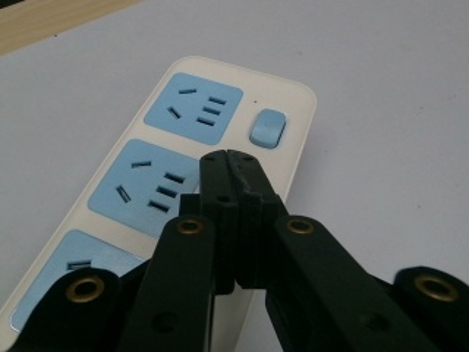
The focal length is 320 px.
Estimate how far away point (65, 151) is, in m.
0.164
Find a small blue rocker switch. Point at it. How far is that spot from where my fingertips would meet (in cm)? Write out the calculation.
Where the fingertips would meet: pixel (231, 197), depth ≈ 11.4 cm
Small blue rocker switch: pixel (267, 128), depth ≈ 12.7 cm
Ahead = object depth - fingertip depth = 12.7 - 11.4 = 1.3 cm
Right of the fingertips ≈ 1.6 cm
Down from the fingertips ≈ -2.6 cm
Straight-line distance = √(ahead² + right² + down²) = √(1.3² + 1.6² + (-2.6)²) = 3.3 cm
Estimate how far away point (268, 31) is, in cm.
20.6
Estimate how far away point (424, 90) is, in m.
0.174
